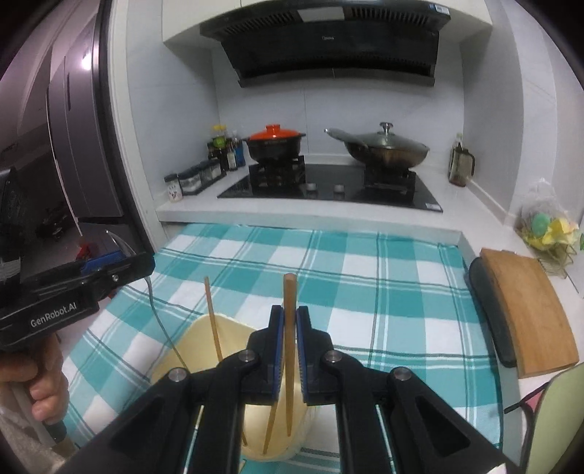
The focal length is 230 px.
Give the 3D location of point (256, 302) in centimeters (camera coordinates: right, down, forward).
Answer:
(-6.1, 9.6, 42.3)

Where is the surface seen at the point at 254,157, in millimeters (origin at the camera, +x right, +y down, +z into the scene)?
(-131, -366, 804)

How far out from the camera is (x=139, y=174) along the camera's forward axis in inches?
25.15

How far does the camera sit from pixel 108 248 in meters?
0.990

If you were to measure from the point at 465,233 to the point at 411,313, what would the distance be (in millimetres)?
300

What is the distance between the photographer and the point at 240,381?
6.8 cm

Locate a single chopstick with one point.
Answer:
[290,291]

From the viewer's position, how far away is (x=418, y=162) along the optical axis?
0.613m

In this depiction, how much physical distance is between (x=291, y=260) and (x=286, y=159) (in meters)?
0.466

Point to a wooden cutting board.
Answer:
[529, 306]

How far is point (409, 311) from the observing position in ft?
1.181

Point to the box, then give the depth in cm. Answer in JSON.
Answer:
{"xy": [193, 339], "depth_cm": 23.7}

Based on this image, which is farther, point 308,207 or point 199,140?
point 199,140

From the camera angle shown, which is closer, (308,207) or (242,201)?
(308,207)

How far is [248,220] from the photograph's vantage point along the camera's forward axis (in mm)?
651

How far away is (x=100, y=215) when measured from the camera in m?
0.836

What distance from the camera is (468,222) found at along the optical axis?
1.600 ft

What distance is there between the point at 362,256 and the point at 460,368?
0.331 meters

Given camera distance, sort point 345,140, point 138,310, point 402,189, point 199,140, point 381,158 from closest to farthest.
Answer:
point 138,310, point 345,140, point 381,158, point 402,189, point 199,140

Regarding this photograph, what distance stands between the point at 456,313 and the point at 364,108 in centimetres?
91.2
